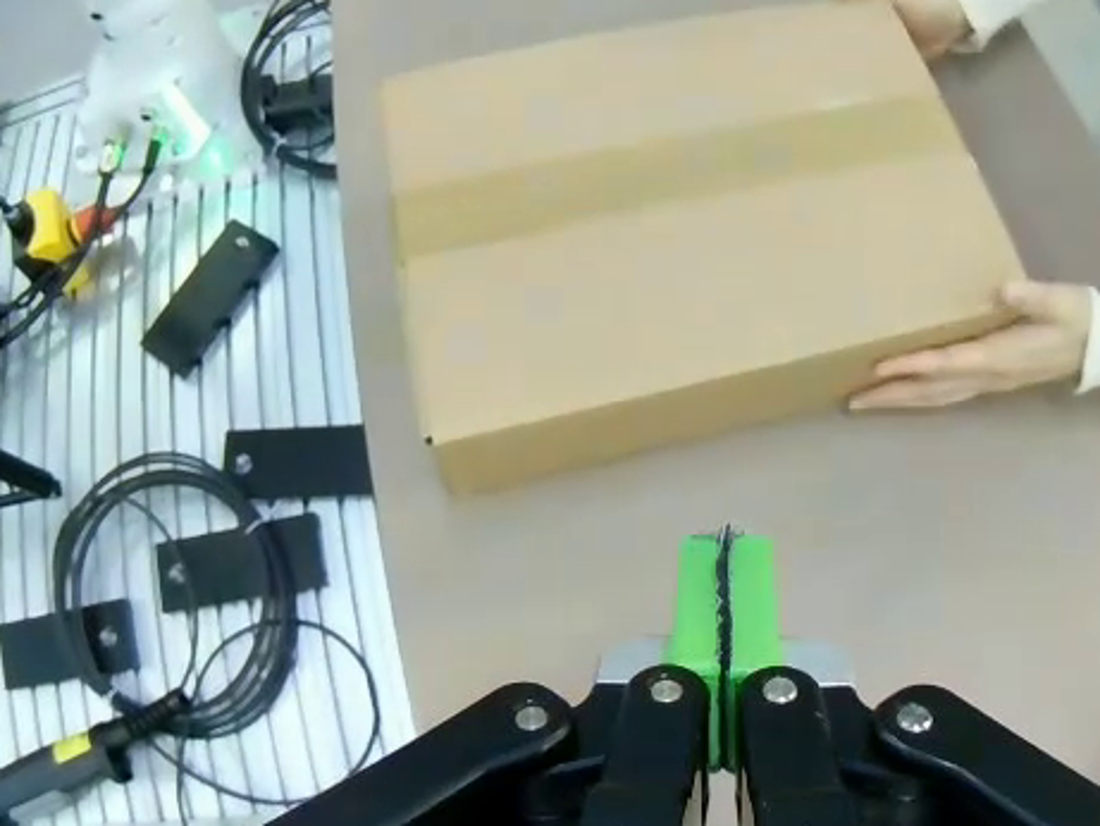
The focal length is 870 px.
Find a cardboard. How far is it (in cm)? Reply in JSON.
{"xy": [674, 230], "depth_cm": 47.8}
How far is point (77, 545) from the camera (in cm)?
59.5
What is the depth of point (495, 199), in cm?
48.0
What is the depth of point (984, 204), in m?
0.497
